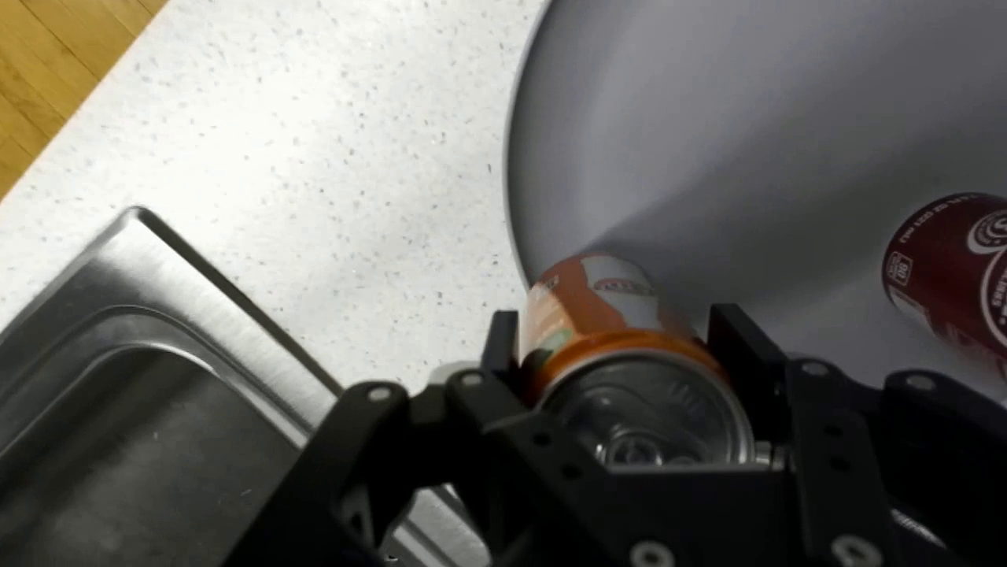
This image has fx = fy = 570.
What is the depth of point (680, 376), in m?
0.136
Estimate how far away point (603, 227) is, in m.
0.250
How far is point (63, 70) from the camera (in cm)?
111.1
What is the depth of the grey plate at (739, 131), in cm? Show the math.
True size ~ 17.3 cm
Edges: (507, 199), (929, 199)
Size in the image = 929 - 507 = 422 px
Depth = focal length * true size / size in the image = 570 * 17.3 / 422 = 23.4 cm
